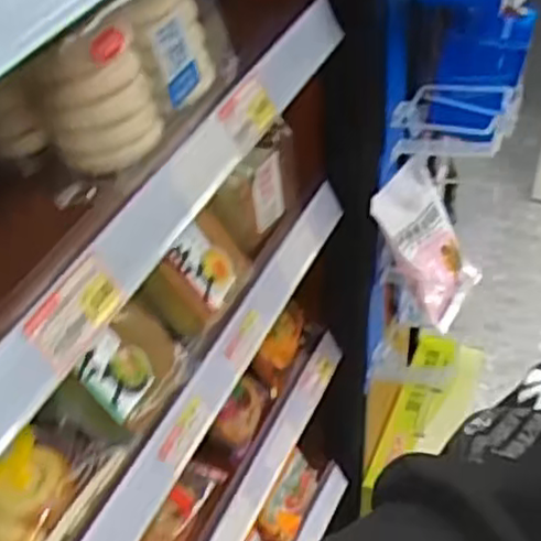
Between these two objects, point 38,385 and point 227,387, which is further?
point 227,387

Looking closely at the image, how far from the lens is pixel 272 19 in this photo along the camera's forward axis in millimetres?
731

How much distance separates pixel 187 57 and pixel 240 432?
17.92 inches

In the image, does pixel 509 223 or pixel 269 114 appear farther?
pixel 509 223

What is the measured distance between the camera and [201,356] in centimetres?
66.0

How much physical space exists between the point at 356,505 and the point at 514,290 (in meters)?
1.159

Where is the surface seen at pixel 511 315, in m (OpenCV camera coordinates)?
(0.650, 0.123, 2.137)

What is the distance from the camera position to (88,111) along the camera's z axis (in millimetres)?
470

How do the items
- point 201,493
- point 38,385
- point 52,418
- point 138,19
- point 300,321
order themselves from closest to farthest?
point 38,385
point 138,19
point 52,418
point 201,493
point 300,321

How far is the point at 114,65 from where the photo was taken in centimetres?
47.4

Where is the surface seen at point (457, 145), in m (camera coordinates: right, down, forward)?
(0.189, -0.125, 0.811)

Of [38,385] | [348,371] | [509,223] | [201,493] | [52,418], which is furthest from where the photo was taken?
[509,223]

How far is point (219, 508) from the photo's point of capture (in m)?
0.816

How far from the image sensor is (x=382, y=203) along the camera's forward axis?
0.832 metres

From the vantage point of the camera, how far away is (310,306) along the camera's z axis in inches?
36.91

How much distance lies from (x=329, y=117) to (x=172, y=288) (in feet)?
0.817

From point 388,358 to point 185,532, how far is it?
362 mm

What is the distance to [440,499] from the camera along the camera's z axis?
32.1 cm

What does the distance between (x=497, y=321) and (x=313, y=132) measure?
4.898 ft

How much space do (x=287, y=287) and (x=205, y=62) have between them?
241 millimetres

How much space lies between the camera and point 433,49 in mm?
767

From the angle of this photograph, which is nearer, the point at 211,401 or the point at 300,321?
the point at 211,401

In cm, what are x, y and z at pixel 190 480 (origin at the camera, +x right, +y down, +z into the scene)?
(-8.3, 21.8, 79.7)
